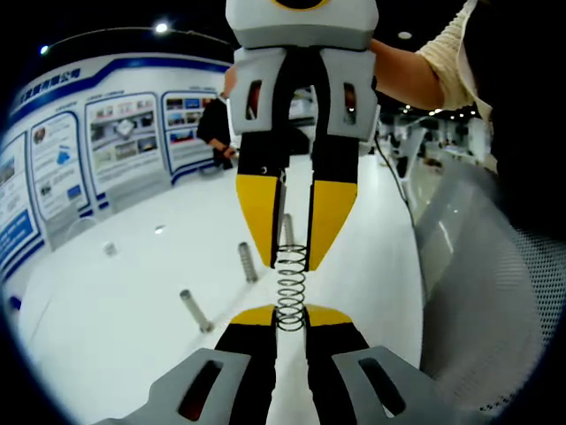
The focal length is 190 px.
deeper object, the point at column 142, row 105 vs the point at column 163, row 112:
The point at column 163, row 112
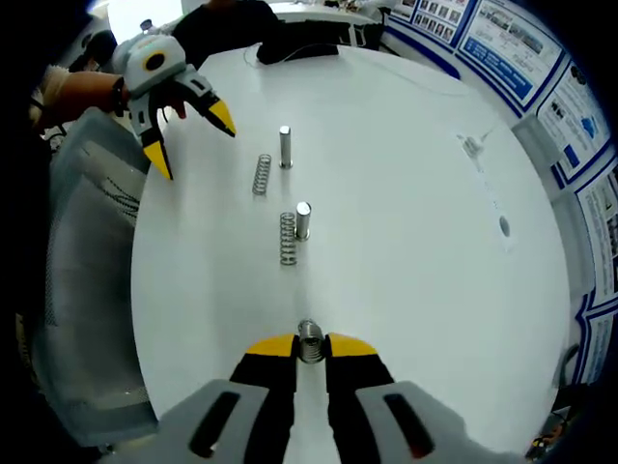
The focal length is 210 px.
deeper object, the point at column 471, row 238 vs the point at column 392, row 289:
The point at column 471, row 238
